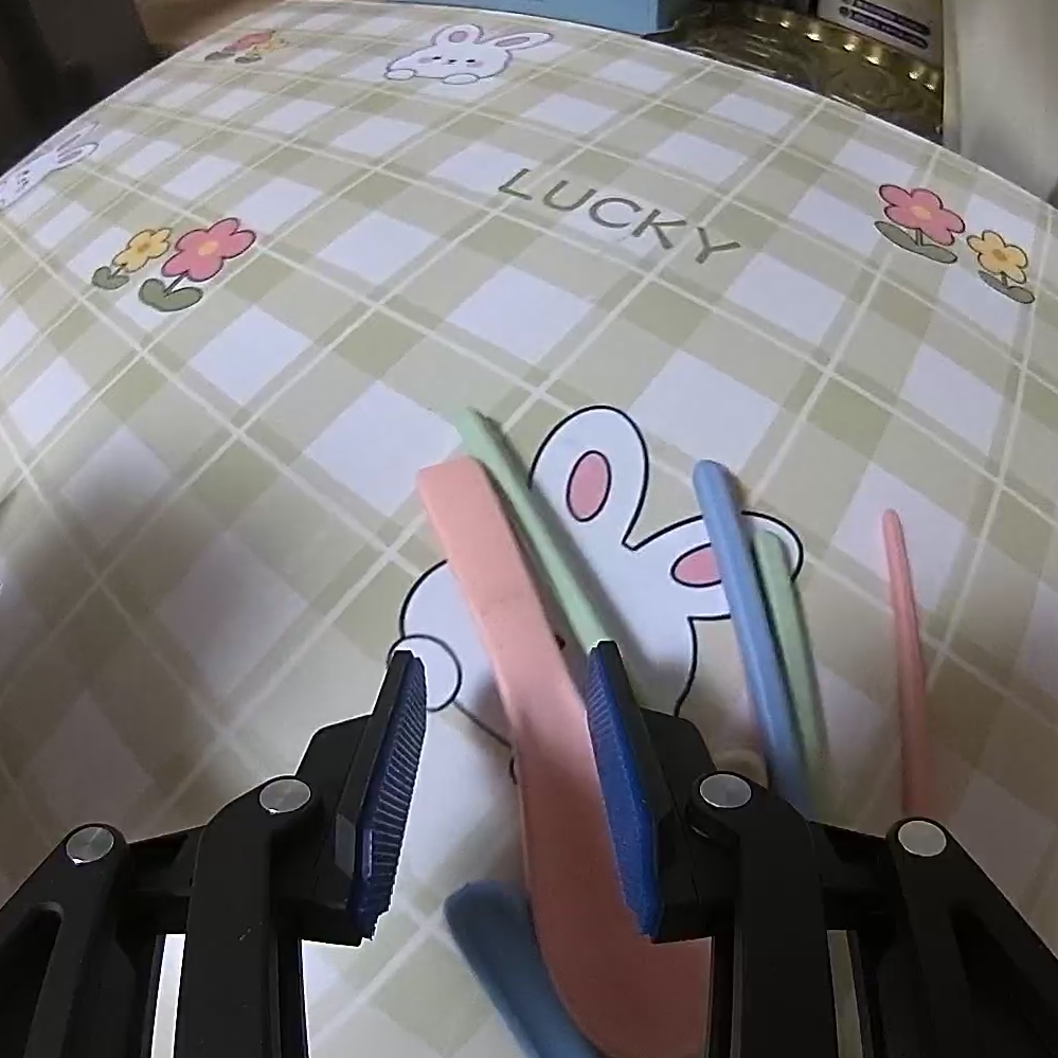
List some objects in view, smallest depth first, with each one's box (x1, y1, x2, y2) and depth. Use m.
1. pink plastic chopstick: [882, 509, 933, 814]; 0.121 m
2. green plastic chopstick: [753, 531, 828, 810]; 0.148 m
3. green plastic chopstick: [452, 410, 612, 652]; 0.175 m

